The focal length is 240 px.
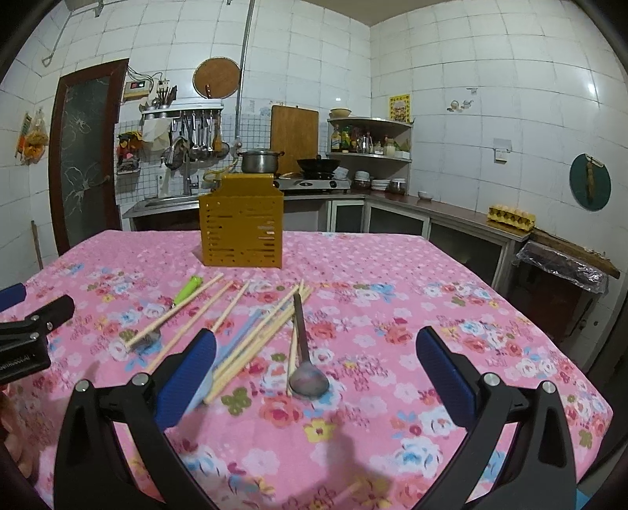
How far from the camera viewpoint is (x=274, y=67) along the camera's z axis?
4.916 ft

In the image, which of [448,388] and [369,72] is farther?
[369,72]

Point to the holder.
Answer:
(241, 226)

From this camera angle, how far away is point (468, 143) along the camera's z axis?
1.37 metres

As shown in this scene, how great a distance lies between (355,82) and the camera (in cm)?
190.4

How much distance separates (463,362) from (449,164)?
1.95m

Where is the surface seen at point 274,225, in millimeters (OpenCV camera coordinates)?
(-69, -56, 414)

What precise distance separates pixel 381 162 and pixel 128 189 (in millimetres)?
2158

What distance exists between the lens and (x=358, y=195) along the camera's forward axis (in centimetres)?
161.0

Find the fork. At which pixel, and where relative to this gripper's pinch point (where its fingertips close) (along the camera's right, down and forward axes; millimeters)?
(189,288), offset (-191, 10, 201)

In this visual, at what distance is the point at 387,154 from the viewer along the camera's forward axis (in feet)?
5.99

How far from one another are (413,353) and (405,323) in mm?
58

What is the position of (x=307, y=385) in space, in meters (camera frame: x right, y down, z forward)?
(-0.006, 0.113, 0.192)

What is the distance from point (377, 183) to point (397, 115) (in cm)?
70.4

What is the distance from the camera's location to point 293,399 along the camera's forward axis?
185mm

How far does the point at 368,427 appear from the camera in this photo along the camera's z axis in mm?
158

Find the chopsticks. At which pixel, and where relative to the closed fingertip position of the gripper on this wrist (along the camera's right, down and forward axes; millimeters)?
(255, 336), offset (-68, 54, 131)

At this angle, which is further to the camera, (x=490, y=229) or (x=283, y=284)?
(x=490, y=229)

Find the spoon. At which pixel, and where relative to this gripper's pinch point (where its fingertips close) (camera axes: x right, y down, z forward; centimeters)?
(304,353), offset (-1.1, 6.0, 10.2)

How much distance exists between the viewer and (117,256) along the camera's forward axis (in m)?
0.42

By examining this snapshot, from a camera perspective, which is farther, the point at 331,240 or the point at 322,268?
the point at 331,240
